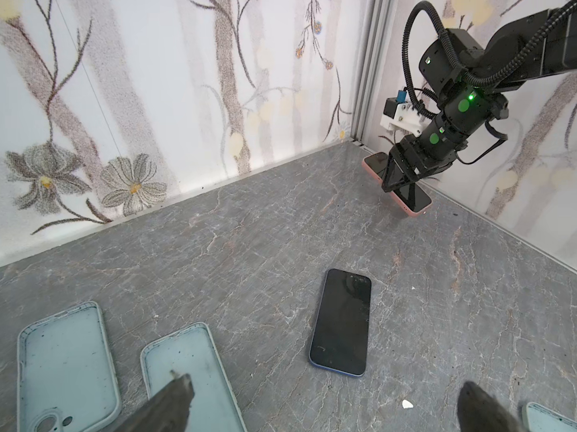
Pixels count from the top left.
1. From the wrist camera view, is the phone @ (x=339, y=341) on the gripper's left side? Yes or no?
no
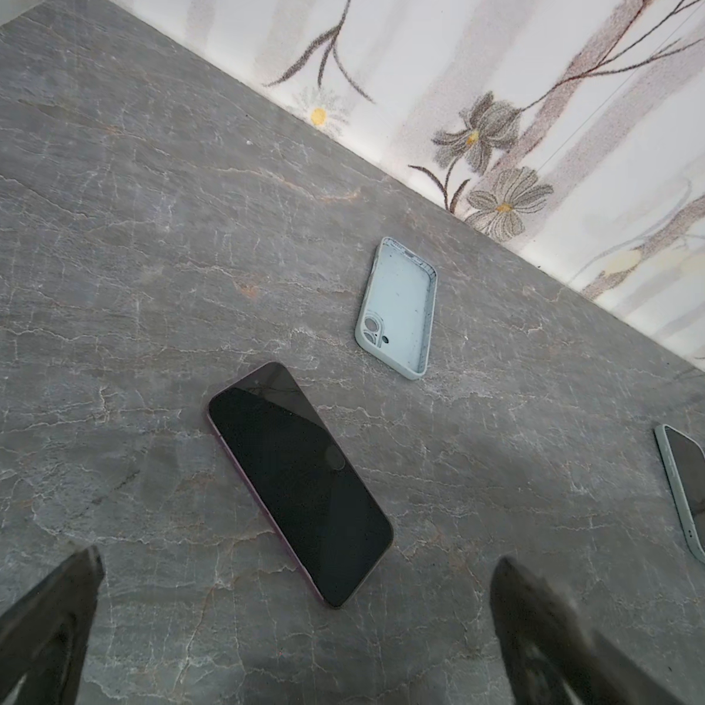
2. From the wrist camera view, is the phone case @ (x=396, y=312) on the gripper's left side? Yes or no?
no
